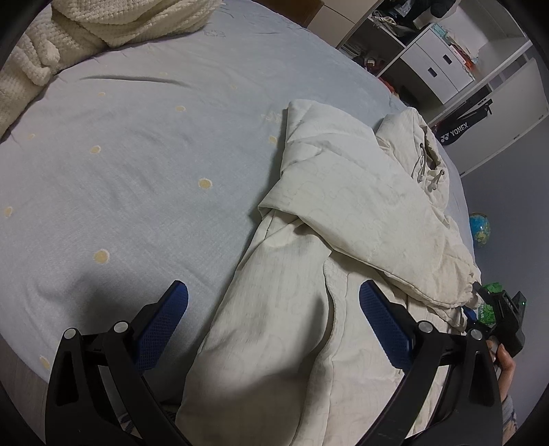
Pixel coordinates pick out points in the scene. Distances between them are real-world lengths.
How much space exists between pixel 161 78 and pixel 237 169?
0.635 ft

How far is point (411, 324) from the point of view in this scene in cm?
6.5

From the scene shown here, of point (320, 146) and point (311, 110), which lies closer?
point (320, 146)

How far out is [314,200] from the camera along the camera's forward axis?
0.165 meters

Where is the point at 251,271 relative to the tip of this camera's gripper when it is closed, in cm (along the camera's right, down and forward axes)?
(-1.5, -0.2, 0.9)

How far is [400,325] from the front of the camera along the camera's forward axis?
0.066m

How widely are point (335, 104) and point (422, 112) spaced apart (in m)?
1.515

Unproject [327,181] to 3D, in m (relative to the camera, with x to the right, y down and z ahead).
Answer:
(0.045, -0.036, 0.175)

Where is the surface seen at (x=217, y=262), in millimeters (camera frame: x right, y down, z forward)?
(-45, 31, 158)

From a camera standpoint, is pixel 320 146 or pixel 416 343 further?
pixel 320 146

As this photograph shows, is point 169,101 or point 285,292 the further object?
point 169,101

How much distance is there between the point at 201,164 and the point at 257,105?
138mm

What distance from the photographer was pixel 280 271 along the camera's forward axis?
0.145 meters

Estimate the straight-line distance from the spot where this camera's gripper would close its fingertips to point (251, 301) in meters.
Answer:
0.021

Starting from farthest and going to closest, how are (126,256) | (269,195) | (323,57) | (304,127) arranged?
(323,57), (304,127), (269,195), (126,256)

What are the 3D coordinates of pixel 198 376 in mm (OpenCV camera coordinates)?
(-47, 94, 98)

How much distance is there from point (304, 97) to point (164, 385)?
1.416ft

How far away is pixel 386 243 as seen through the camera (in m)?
0.177

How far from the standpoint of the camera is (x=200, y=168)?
184mm

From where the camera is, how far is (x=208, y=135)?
20.4 centimetres

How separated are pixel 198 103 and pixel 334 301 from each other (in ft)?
0.857

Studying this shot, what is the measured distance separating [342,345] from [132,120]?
0.993 ft

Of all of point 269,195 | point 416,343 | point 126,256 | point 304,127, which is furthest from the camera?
point 304,127

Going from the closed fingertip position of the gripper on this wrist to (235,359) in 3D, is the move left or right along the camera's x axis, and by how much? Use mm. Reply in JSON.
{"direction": "left", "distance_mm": 23}

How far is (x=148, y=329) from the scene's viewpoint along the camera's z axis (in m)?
0.064

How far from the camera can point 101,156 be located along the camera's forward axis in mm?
141

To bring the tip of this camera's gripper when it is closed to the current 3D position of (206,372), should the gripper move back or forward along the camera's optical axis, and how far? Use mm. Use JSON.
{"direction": "back", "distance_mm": 33}
